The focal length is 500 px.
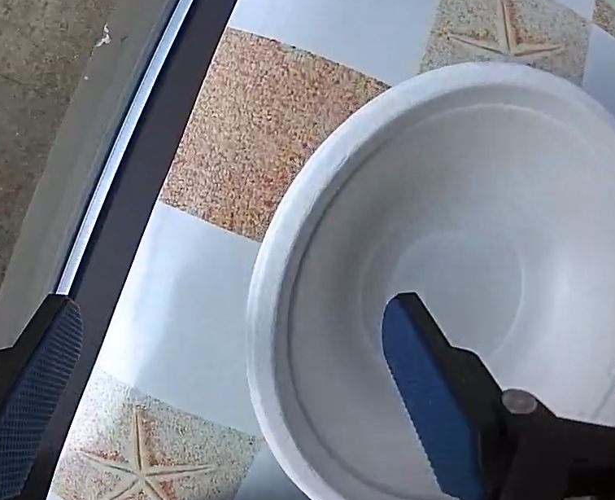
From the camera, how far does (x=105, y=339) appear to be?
0.514 feet

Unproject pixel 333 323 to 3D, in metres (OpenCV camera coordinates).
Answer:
(0.008, 0.022, 0.150)

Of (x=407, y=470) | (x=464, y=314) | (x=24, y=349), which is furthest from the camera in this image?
(x=464, y=314)

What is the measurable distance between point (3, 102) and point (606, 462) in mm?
1033

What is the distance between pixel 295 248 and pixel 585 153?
3.52 inches

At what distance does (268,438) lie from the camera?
117mm

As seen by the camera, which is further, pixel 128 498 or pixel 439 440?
pixel 128 498

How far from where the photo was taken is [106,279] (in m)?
0.155

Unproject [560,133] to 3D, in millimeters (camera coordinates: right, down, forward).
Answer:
(73, -30, 126)

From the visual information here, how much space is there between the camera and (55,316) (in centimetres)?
9.9

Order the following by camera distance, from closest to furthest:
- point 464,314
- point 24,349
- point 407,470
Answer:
point 24,349
point 407,470
point 464,314

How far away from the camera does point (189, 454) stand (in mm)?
162

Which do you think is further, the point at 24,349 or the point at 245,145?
the point at 245,145

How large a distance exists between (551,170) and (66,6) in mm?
970

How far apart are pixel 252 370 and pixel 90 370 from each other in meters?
0.076

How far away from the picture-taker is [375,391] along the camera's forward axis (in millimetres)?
156

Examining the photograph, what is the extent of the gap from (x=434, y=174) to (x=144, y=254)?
0.094 m

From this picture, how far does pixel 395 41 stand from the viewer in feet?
0.501

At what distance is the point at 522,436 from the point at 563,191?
96 mm

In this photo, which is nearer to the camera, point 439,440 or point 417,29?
point 439,440

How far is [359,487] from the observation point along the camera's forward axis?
0.410 ft

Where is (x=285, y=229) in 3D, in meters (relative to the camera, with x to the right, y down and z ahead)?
(-0.005, -0.005, 0.111)

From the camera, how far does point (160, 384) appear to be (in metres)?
0.158
